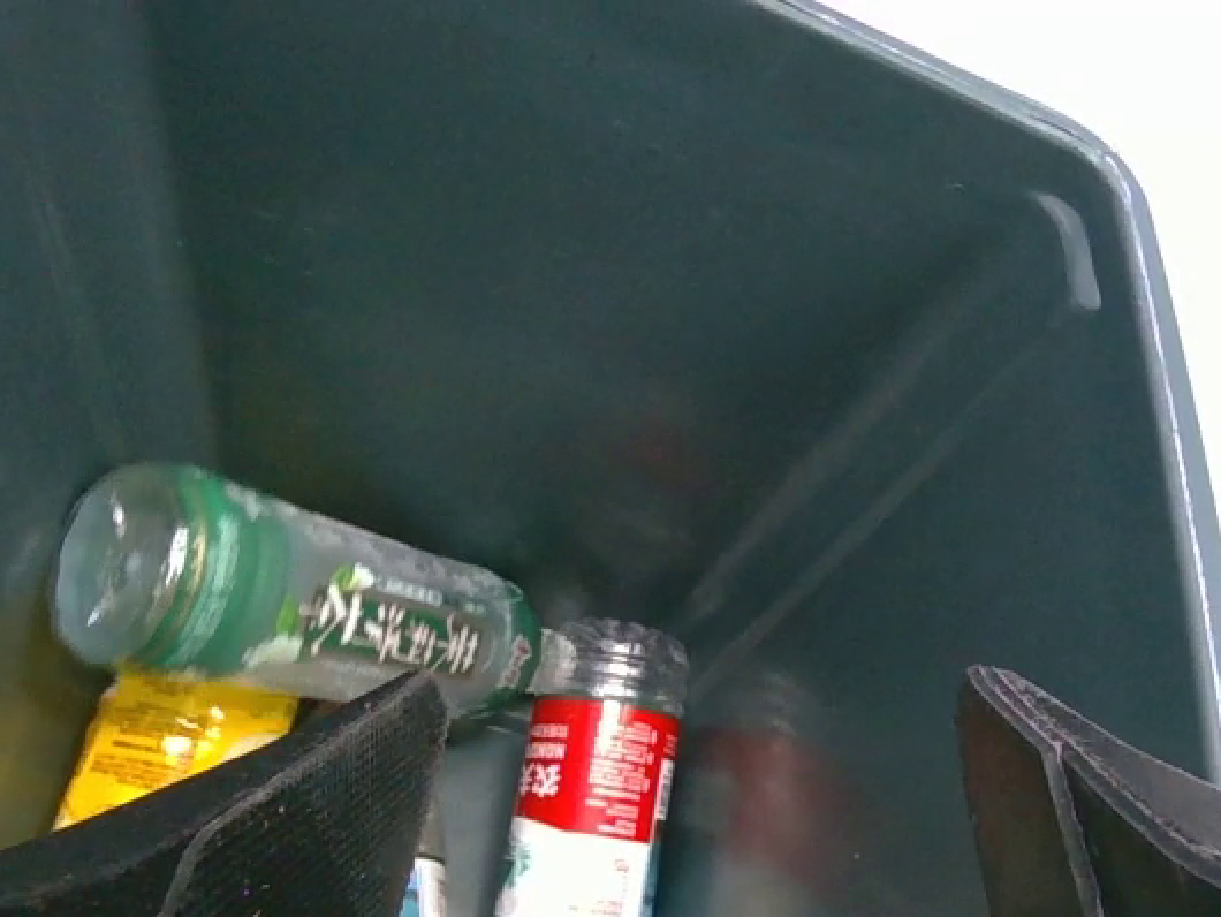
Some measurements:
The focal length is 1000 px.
- I'm about to grab the green-label bottle located at (x=291, y=600). How wide is it? Give it in centimetres. Return JSON.
- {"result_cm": 5.9}
- Find the distance between the red-label bottle located at (x=593, y=807) and the camera. Give it in centimetres. Return JSON.
- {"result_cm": 36.5}
- What's the distance from my viewpoint to the green-label bottle located at (x=291, y=600)? Give it in centimetres. Return JSON.
- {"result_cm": 31.4}
- How far does the green-label bottle located at (x=291, y=600) extend at its longest? Give it in centimetres. Return JSON.
- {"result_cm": 16.6}
